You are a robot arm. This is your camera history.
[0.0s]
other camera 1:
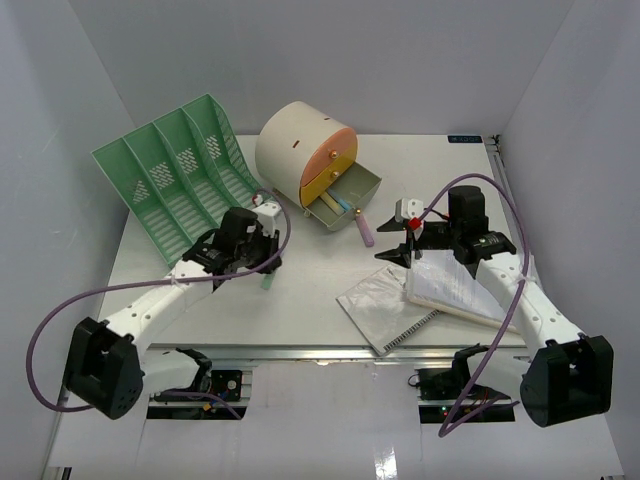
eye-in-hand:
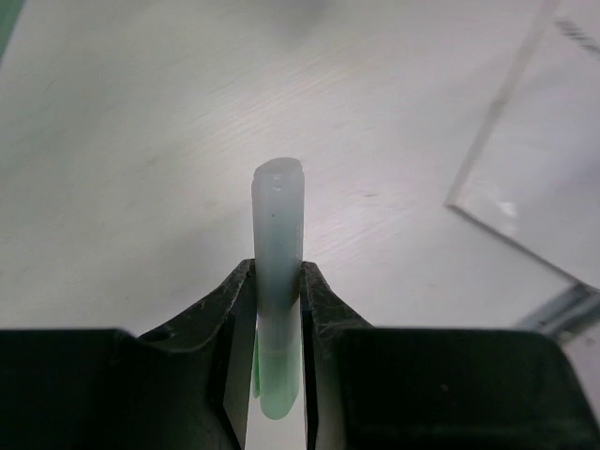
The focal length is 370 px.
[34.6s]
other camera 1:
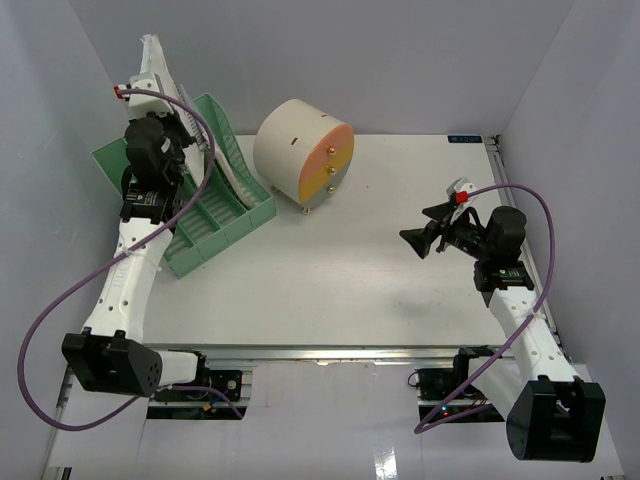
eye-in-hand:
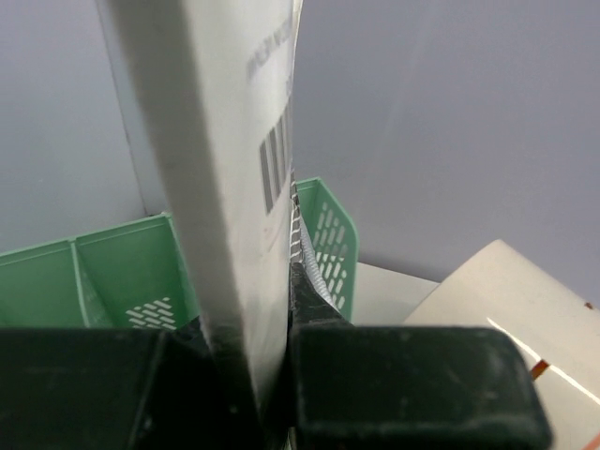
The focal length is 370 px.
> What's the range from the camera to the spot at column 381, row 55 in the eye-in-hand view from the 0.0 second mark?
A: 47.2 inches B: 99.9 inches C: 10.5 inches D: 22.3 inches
C: 10.5 inches
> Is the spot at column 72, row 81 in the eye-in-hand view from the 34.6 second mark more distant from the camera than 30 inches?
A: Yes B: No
B: No
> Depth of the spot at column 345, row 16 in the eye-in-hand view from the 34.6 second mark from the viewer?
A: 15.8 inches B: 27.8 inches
A: 15.8 inches
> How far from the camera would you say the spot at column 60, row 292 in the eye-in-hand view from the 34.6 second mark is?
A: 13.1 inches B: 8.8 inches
A: 13.1 inches
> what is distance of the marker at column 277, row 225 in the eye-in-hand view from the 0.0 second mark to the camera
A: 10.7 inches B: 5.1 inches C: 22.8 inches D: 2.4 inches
B: 5.1 inches
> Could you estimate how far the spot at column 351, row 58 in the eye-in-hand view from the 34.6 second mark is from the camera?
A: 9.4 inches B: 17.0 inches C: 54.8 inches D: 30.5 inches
B: 17.0 inches
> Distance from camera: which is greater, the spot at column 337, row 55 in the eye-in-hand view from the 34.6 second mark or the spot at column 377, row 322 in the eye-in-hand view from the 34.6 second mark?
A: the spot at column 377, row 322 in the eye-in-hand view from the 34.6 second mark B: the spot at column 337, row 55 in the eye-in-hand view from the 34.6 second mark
A: the spot at column 377, row 322 in the eye-in-hand view from the 34.6 second mark
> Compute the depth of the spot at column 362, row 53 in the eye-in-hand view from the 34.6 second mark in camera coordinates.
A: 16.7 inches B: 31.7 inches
A: 16.7 inches
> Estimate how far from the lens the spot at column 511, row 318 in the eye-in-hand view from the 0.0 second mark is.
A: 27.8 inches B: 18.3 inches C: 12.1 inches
C: 12.1 inches
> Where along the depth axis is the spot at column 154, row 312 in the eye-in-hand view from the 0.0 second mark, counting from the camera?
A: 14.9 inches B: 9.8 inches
B: 9.8 inches
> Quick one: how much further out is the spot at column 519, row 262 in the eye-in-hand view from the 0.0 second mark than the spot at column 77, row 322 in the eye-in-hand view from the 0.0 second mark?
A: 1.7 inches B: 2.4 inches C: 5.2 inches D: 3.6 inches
B: 2.4 inches
